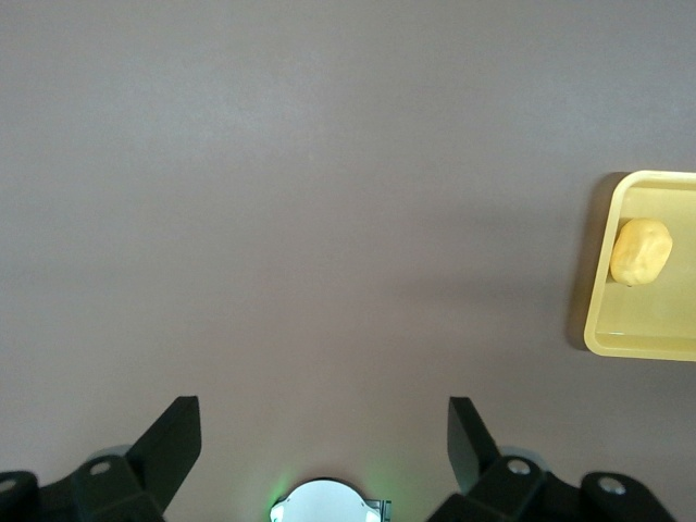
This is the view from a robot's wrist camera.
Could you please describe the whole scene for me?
The photo looks down on a plain greyish surface that is mostly empty. On the right, a yellow tray, cut off by the edge of the photo, holds a rounded yellow object that looks like a potato. Two black gripper fingers reach in from the bottom, with a white domed object between them near the bottom edge.
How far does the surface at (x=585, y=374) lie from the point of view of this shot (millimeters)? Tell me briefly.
Close to 622 mm.
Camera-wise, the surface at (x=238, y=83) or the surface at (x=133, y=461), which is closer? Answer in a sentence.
The surface at (x=133, y=461) is closer.
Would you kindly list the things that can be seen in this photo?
There is a yellow tray, a yellow potato-like object, a white domed object, two black gripper fingers and a plain greyish surface.
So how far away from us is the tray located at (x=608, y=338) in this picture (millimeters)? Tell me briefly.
604 mm from the camera.
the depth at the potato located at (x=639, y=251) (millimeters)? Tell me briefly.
532 mm, roughly.
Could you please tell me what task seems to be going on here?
It may be a pick-and-place task involving the potato-like object and the tray, though the gripper isn't holding anything that can be seen.
